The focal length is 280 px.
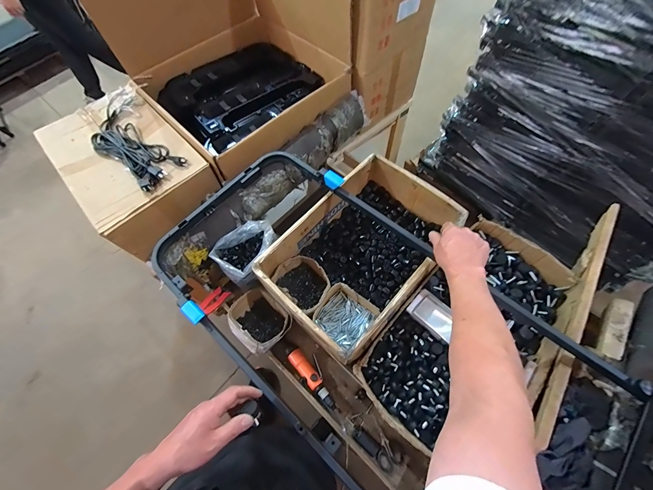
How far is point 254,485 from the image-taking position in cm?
47.3

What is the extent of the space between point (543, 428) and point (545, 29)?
1.183m

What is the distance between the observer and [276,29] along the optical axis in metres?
1.126

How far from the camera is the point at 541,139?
1145 mm

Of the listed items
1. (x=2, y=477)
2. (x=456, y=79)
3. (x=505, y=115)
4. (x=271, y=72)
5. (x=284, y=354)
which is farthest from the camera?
(x=456, y=79)

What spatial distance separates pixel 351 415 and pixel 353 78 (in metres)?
1.089

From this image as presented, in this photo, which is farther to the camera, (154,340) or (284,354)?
(154,340)

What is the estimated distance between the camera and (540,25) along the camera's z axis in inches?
36.91

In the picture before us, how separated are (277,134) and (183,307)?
0.588 meters

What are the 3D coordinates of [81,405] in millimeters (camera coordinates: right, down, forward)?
(-1361, 890, 1555)

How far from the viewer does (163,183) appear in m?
0.807

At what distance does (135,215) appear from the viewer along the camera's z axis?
75.8cm

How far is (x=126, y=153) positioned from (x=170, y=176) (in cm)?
18.0

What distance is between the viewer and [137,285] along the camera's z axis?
5.868 ft

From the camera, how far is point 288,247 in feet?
2.681

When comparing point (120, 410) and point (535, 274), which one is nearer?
point (535, 274)

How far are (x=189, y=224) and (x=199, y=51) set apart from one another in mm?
746

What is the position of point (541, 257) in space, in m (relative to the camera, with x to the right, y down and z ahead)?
(0.598, 0.037, 0.782)

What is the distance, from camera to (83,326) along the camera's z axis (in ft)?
5.510

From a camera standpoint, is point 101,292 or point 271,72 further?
point 101,292

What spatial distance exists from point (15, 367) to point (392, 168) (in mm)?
2254

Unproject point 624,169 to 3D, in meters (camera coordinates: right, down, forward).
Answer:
(1.063, -0.267, 1.005)

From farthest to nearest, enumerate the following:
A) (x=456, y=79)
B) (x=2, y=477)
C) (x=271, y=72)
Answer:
1. (x=456, y=79)
2. (x=2, y=477)
3. (x=271, y=72)
